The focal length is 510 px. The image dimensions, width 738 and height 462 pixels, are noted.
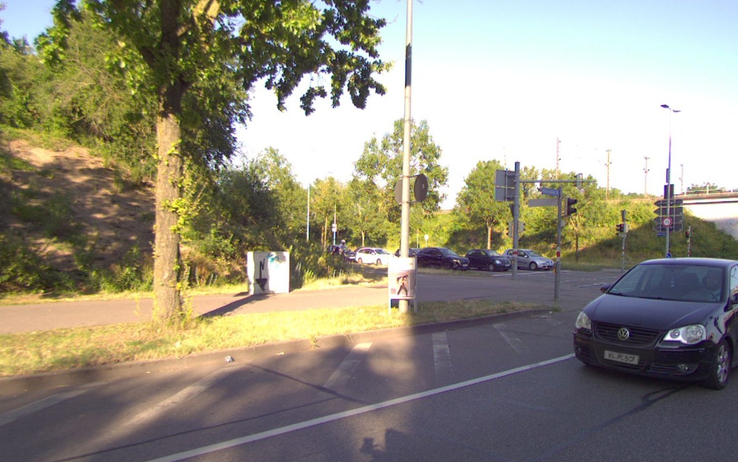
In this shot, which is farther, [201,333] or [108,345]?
[201,333]

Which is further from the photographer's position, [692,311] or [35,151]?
[35,151]

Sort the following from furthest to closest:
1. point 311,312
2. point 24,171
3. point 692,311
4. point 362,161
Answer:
point 362,161, point 24,171, point 311,312, point 692,311

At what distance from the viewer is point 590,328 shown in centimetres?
627

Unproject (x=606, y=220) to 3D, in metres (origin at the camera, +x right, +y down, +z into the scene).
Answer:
(25.71, -1.04, 54.41)

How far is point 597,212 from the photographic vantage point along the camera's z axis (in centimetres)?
4565

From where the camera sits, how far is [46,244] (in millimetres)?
14216

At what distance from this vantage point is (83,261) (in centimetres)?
1374

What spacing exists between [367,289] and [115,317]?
7888 millimetres

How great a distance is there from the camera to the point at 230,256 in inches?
702

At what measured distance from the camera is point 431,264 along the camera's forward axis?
111ft

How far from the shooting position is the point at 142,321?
881 centimetres

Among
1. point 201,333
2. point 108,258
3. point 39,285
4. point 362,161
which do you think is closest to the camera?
point 201,333

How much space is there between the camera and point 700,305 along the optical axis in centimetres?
573

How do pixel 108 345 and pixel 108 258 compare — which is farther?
pixel 108 258

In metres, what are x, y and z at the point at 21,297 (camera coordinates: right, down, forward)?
(-7.59, 1.40, 11.13)

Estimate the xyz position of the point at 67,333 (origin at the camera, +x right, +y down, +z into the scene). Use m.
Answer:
(-4.64, 1.52, 7.80)

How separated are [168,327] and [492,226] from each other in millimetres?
62906

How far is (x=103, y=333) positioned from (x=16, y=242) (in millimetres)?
5379

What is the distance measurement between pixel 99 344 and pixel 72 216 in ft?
34.5

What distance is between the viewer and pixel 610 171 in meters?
71.1

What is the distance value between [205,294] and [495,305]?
7.15 metres

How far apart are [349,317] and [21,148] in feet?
49.5
